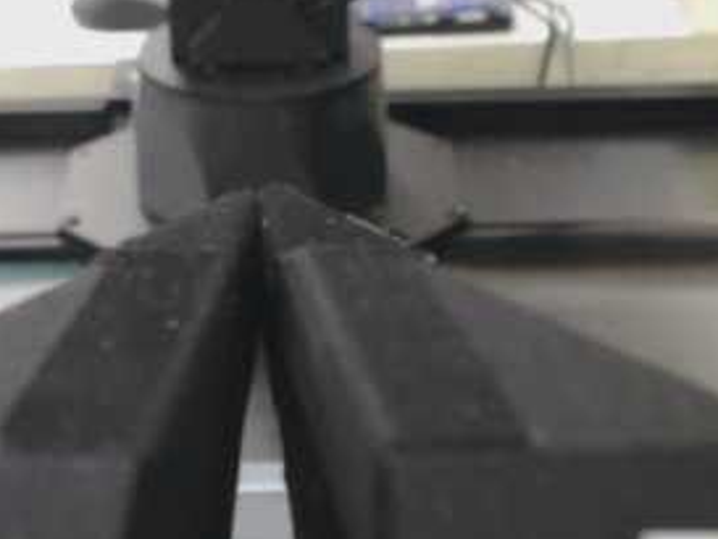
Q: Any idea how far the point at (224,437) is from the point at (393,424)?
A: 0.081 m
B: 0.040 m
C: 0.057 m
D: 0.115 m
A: B
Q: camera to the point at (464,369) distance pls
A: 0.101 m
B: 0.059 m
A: A
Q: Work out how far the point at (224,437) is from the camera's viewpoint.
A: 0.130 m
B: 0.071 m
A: A
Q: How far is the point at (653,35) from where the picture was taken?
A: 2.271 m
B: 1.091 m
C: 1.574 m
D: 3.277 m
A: B
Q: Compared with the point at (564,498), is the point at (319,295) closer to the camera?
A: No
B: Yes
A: A
